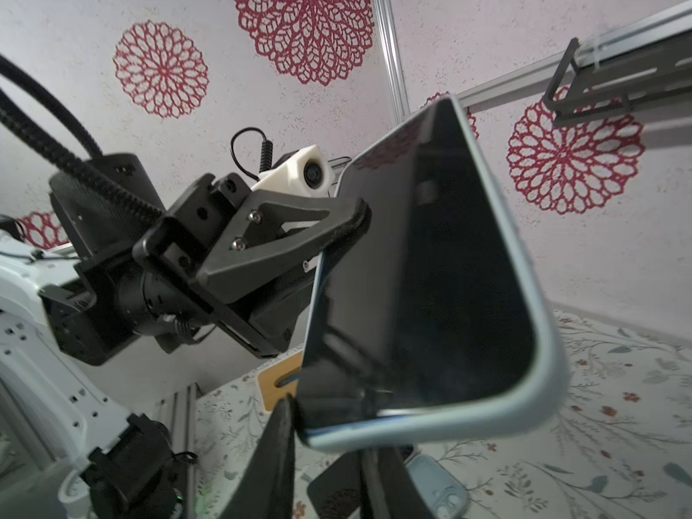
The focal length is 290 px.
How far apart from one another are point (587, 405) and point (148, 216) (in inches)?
21.47

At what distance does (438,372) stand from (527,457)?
1.367 ft

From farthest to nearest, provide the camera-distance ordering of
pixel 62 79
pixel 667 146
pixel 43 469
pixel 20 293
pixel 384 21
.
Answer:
pixel 384 21 > pixel 43 469 > pixel 62 79 > pixel 667 146 > pixel 20 293

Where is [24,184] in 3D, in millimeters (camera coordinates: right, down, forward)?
(-600, -130, 499)

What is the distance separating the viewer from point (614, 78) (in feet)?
1.345

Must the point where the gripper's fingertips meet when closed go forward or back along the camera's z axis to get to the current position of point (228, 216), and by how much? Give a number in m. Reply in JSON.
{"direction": "forward", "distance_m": 0.064}

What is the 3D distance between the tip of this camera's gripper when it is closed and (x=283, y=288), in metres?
0.067

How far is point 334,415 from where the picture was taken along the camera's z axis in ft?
0.264

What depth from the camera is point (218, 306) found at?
0.461ft

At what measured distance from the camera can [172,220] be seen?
13.2cm

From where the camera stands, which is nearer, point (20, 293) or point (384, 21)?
point (20, 293)

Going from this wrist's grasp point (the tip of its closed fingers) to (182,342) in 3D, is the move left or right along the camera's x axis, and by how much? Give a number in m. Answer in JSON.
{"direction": "left", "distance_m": 0.112}

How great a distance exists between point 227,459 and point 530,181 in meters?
0.755

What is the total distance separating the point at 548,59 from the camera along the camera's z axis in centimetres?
49.2

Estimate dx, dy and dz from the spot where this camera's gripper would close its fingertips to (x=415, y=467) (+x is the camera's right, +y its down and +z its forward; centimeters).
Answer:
(9.5, 20.4, 29.5)

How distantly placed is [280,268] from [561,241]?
66.8cm

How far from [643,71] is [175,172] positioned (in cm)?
78.1

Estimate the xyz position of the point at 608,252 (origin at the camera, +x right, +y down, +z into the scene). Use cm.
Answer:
(46.9, -1.2, 55.1)

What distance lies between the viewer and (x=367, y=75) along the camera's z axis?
2.565ft

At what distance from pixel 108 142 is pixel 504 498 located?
2.719 ft

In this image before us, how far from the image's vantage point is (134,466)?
33.8cm

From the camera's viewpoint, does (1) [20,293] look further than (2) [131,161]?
Yes

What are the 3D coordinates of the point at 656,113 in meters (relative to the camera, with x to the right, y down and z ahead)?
(0.449, -0.198, 0.447)

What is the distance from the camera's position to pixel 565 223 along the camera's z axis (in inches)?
23.43

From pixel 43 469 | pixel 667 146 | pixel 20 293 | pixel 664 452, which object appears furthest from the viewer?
pixel 43 469

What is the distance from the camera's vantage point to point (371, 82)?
0.790 metres

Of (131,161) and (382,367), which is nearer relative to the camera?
(382,367)
